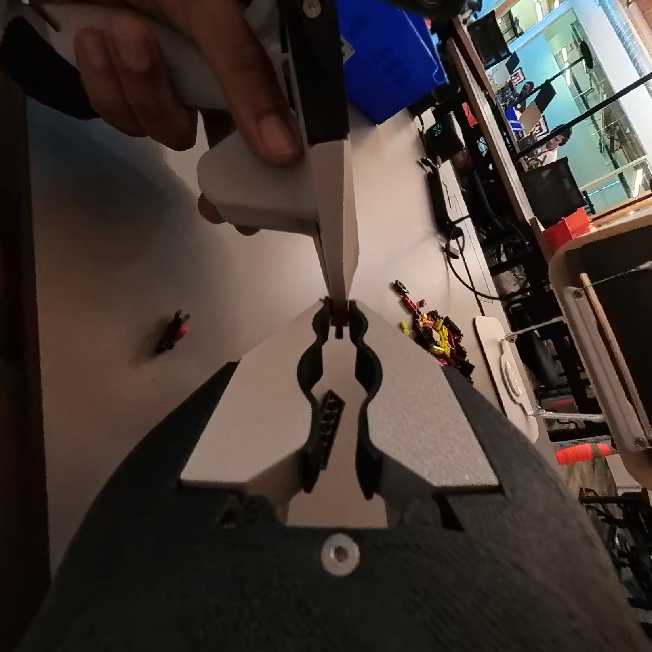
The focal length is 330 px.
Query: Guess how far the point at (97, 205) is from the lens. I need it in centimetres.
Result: Looks like 15.7 centimetres.
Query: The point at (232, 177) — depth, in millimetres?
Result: Maybe 126 millimetres.
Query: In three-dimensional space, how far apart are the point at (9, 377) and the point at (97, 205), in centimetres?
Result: 8.3 centimetres
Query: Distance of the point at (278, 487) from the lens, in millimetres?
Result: Somewhere near 68 millimetres.
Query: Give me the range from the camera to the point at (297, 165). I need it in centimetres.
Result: I'd estimate 12.6 centimetres.
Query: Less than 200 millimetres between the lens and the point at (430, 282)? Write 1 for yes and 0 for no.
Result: 0
